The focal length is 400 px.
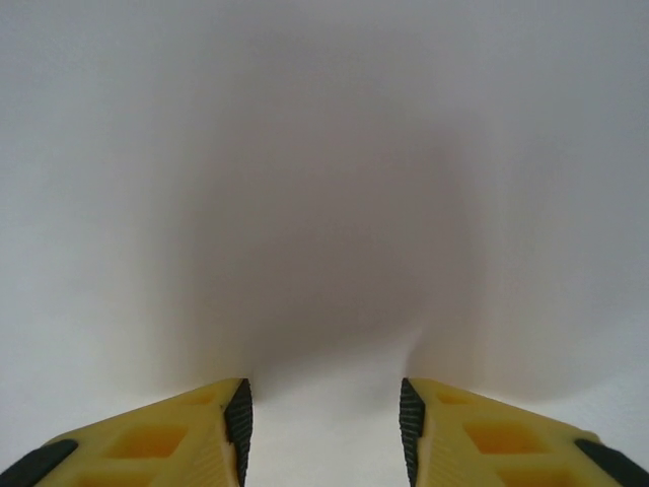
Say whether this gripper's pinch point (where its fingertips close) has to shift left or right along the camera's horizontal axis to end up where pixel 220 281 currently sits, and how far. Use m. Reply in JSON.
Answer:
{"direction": "left", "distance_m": 0.028}

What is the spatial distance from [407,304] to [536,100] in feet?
0.186

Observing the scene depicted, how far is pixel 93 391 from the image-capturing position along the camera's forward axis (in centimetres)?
11.3

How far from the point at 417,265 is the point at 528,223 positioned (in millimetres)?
29

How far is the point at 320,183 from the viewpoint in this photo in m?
0.096

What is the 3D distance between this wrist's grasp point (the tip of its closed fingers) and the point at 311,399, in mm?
21

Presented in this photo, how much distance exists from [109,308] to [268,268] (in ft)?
0.148

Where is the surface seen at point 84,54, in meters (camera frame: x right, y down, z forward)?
(-0.054, -0.044, 0.089)

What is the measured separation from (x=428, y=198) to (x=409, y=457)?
59mm

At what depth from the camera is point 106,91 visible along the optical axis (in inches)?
3.60

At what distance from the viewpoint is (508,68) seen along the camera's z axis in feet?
0.288

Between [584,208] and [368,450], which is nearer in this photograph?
[584,208]

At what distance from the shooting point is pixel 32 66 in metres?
0.090

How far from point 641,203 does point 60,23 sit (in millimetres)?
141

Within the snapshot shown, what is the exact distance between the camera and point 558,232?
3.83 inches

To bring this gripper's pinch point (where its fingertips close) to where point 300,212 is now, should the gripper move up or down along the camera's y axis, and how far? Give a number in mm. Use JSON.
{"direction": "up", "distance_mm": 44}

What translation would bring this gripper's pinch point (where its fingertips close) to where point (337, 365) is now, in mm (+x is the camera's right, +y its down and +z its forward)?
(3, -3, 16)

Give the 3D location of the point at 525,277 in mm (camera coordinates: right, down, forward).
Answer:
(51, 8, 101)

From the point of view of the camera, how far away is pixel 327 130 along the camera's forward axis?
93mm

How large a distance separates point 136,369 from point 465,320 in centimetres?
9.2

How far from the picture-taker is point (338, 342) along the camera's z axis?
10.7cm

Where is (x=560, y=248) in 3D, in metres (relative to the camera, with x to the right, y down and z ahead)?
(0.059, 0.000, 0.098)

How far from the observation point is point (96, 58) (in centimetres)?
9.0

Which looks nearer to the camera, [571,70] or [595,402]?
[571,70]

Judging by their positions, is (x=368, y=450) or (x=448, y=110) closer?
(x=448, y=110)
